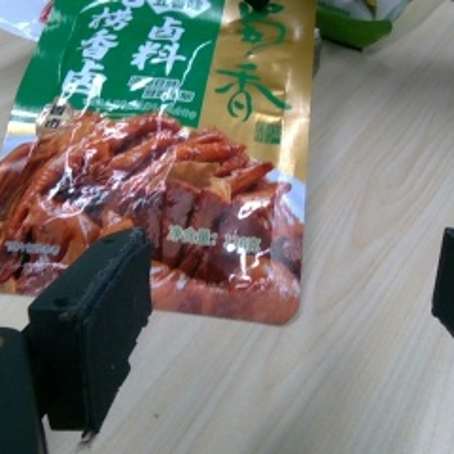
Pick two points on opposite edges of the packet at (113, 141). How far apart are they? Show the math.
Physical span ≈ 15.4 cm
Edge pixels: (8, 129), (305, 164)
Span in the image = √((305 − 8)² + (164 − 129)²) = 299 px
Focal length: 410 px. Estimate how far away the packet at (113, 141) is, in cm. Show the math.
Distance from the camera = focal length × physical span ÷ span in the image = 410 × 15.4 ÷ 299 = 21.1 cm
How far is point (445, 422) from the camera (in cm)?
15.4
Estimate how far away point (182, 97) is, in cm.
21.8
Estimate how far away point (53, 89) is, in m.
0.219
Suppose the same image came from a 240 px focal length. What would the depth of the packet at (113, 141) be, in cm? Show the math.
Distance from the camera = focal length × physical span ÷ span in the image = 240 × 15.4 ÷ 299 = 12.4 cm
